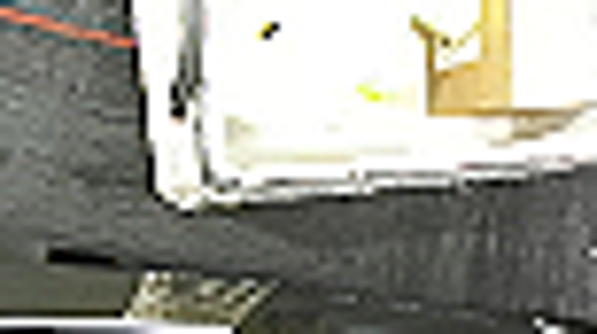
The spot at (383,267) closer than the spot at (476,167)?
[1] No
[2] Yes
[1] No

Can you tell how far the spot at (321,66) is from the camera?
[1] 452 millimeters
[2] 924 millimeters
[1] 452 millimeters

What's the depth of the spot at (399,50) in this frame?
[1] 586 millimeters
[2] 1089 millimeters
[1] 586 millimeters

What's the range from the camera to the spot at (34,322)?
[1] 326 millimeters
[2] 693 millimeters
[3] 1476 millimeters
[1] 326 millimeters

